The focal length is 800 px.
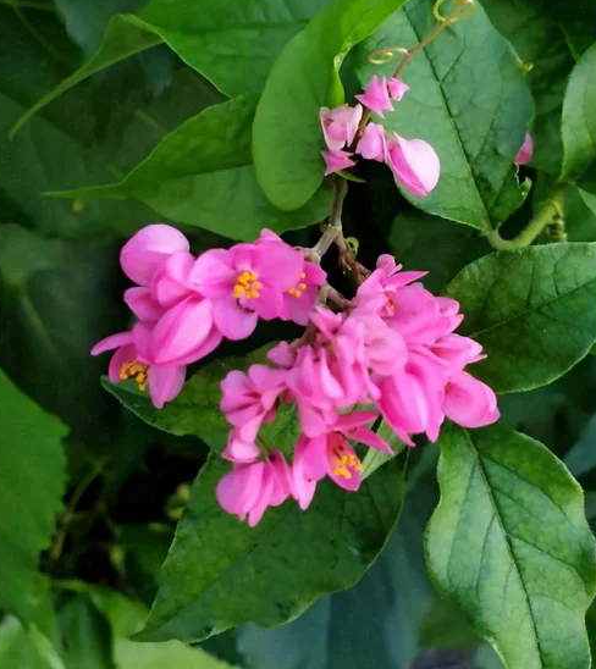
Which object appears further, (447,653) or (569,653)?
(447,653)

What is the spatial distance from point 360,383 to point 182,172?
0.33 ft

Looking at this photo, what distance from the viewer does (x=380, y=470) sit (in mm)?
321

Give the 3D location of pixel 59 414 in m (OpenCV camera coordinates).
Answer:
(-0.14, 0.05, 0.48)

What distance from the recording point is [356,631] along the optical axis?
483mm

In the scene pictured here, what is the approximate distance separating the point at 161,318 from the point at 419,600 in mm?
318

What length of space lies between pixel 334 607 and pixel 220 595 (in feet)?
0.65

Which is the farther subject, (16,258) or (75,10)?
(16,258)

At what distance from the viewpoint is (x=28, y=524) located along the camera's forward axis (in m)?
0.41

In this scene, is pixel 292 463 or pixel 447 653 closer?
pixel 292 463

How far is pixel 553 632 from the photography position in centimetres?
28

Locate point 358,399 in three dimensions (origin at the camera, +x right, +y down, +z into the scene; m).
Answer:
(0.02, 0.02, 0.22)

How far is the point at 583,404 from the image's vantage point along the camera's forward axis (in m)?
0.49

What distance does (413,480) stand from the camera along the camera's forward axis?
1.48ft

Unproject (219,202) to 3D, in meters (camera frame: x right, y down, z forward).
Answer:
(-0.03, -0.04, 0.27)

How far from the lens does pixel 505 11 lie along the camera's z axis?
1.10 feet

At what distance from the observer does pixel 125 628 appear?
0.52 meters

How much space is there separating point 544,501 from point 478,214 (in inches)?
4.3

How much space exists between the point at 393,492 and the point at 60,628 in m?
0.32

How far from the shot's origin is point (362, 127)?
0.85 ft

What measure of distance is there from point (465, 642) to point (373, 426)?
35 centimetres

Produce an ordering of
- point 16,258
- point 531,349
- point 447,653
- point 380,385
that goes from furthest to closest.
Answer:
point 447,653 → point 16,258 → point 531,349 → point 380,385

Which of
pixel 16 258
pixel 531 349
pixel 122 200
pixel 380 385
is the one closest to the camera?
pixel 380 385
